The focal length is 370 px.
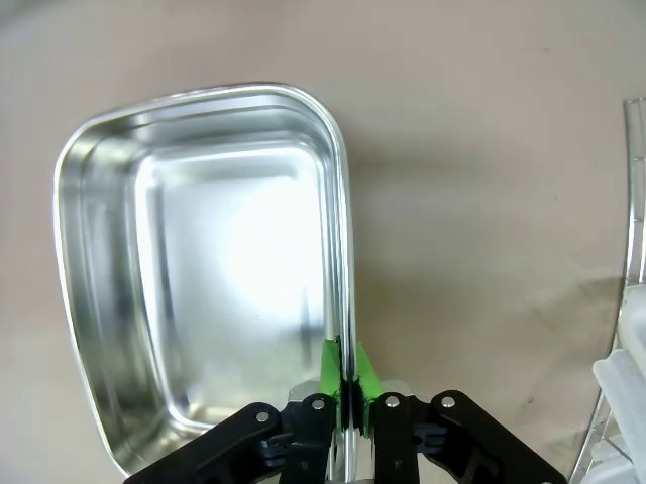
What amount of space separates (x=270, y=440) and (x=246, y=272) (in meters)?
0.088

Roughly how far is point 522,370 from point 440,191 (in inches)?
4.01

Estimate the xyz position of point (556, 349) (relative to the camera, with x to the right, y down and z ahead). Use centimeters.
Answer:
(12.4, 5.0, 15.8)

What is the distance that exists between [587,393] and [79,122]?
0.344m

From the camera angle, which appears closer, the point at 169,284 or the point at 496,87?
the point at 496,87

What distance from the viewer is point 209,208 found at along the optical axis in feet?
0.534

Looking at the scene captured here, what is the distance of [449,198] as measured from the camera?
0.157 m

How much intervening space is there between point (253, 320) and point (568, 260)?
155 mm

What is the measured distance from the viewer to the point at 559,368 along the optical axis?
15.9 centimetres

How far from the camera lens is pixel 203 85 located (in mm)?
169

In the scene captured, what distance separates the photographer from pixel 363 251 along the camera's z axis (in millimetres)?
168

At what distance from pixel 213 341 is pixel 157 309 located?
0.111 feet

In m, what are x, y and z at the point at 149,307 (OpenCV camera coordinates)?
(-0.086, 0.028, 0.176)

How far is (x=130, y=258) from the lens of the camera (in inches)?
6.69

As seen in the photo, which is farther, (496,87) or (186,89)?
(186,89)

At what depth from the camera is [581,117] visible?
138 mm

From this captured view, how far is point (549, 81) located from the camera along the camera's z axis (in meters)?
0.138

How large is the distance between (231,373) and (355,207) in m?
0.102

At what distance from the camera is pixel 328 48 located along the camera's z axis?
15.6 cm

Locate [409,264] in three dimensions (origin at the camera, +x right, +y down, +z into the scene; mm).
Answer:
(43, 5, 166)
